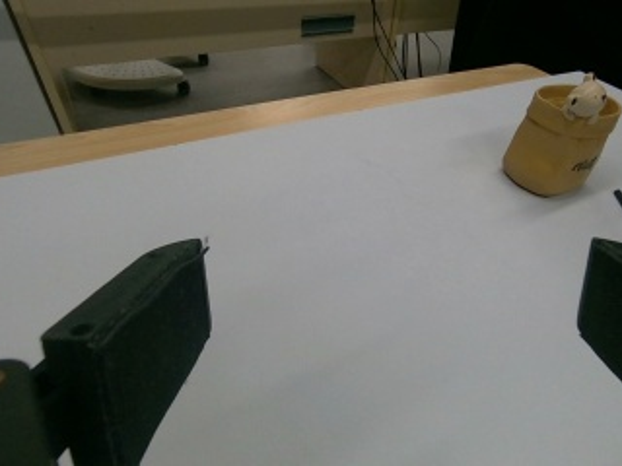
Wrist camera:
Is the tan bag-shaped cup's width under 0.14 m?
=> Yes.
Next: overall length of the tan bag-shaped cup. In m, please.
=> 0.103 m.
How far back from the lens is the tan bag-shaped cup in m?
=> 0.344 m.
